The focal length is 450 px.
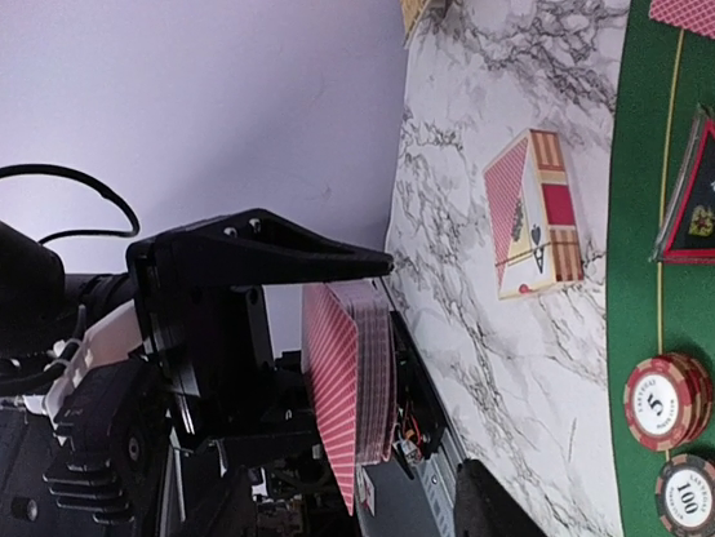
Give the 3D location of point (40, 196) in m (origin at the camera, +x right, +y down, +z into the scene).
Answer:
(-0.464, -0.103, 0.532)

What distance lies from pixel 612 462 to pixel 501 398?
0.123 meters

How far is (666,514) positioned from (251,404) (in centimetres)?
19.8

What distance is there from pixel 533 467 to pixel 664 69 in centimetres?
24.7

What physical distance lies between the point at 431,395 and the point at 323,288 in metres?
0.321

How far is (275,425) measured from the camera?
0.181 metres

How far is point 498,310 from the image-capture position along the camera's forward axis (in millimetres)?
317

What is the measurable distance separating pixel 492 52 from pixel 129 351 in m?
0.313

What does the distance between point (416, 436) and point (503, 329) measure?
0.643 feet

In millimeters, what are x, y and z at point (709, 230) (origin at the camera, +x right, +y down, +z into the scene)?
(135, -14, 133)

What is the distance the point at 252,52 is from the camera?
492 mm

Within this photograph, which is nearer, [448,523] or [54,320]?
[54,320]

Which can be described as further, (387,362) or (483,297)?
(483,297)

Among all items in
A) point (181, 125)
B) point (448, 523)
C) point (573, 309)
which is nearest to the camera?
point (573, 309)

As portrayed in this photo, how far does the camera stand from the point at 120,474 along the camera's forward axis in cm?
9.9

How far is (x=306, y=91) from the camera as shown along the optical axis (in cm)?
53.1

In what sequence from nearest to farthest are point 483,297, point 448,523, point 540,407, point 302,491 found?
point 540,407, point 483,297, point 448,523, point 302,491

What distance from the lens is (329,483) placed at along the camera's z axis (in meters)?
2.787

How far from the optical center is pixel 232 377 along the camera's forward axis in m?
0.194

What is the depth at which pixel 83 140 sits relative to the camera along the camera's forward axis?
50.5 cm

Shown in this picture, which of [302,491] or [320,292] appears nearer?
[320,292]

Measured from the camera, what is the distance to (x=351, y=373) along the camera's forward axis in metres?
0.137

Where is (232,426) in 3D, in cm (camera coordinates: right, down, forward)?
(-5.5, 7.0, 18.2)
